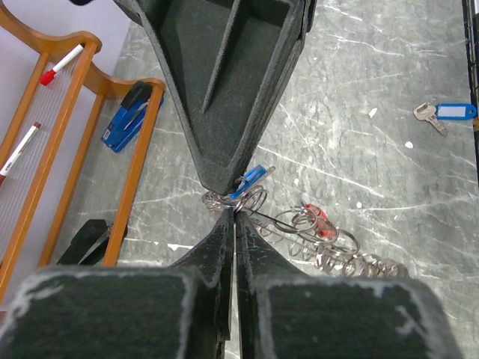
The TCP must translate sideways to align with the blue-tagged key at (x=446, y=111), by 11 inches right.
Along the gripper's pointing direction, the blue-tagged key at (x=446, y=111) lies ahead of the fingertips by 10 inches.
